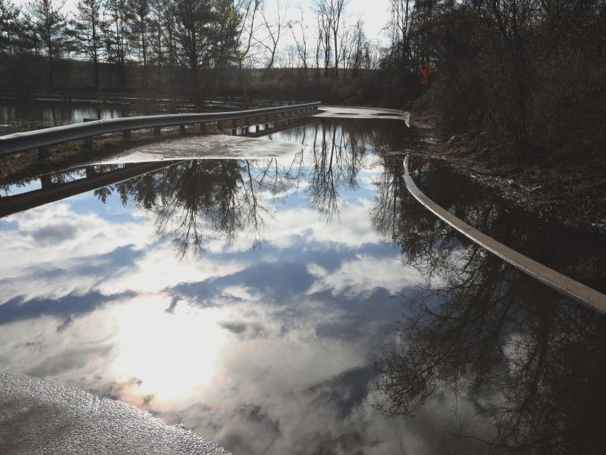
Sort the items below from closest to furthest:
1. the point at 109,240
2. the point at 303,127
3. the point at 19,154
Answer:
the point at 109,240 < the point at 19,154 < the point at 303,127

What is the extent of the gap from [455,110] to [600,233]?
1592 centimetres

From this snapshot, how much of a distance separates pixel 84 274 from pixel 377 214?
5155 mm

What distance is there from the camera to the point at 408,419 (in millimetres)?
3131

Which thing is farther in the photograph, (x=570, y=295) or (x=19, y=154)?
(x=19, y=154)

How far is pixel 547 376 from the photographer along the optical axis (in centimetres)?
363

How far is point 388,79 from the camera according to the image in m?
63.2

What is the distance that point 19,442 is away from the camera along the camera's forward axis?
274cm

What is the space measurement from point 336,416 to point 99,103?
54.1 meters

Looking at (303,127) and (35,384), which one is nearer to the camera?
(35,384)

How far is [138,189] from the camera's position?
1000cm

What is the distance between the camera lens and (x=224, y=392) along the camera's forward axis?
3389 mm

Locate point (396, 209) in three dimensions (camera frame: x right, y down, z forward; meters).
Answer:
(1.74, -0.33, 9.16)

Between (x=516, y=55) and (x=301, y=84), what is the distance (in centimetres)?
6469

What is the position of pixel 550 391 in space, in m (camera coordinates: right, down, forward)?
(1.73, 1.15, 3.43)

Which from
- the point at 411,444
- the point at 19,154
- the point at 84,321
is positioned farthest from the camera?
the point at 19,154

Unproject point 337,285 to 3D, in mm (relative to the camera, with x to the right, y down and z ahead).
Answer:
(381, 646, 5507)

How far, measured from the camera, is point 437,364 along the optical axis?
3.83 meters

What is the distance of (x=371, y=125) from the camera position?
30.9 meters

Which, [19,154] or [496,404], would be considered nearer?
[496,404]

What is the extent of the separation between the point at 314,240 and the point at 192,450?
4.67 meters

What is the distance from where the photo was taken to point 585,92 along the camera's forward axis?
408 inches

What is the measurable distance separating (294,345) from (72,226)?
4777 mm
